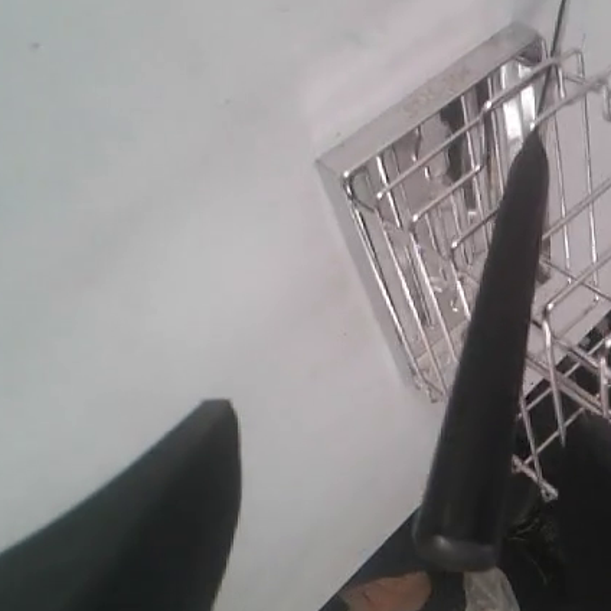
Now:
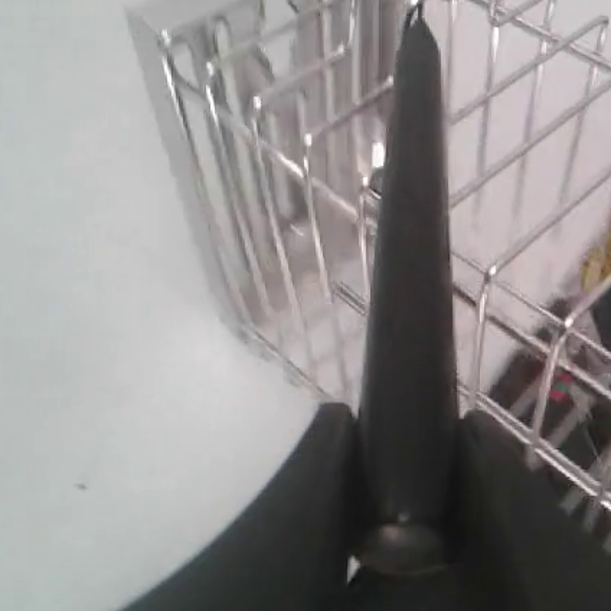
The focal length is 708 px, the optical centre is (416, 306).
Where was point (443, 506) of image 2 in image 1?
on the gripper
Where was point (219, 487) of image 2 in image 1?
[276, 486]
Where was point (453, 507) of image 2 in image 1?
on the gripper
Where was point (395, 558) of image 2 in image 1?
on the gripper
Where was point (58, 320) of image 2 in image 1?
[132, 336]
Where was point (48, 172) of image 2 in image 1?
[132, 179]
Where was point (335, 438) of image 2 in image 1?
on the gripper
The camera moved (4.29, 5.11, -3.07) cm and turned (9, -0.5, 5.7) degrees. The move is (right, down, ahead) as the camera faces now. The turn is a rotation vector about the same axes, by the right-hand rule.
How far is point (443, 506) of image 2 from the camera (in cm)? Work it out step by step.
Same point in image 1: it moves with the camera, so can't triangulate
Estimated depth ≈ 10.6 cm
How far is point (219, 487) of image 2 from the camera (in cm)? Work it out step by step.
Same point in image 1: (276, 486)
Lens distortion: small
With the camera's turn undone = (276, 486) rotated by (-9, 0.5, -5.7) degrees = (300, 624)
Parallax in y = 624 - 487 = 137 px
Pixels from centre = 624 - 306 = 318 px
Depth = (focal length * move down - pixels from centre * move ahead) / parallax = (708 * 5.11 - 318 * (-3.07)) / 137 = (3617.88 - (-976.26)) / 137 = 4594.14 / 137 = 33.5 cm
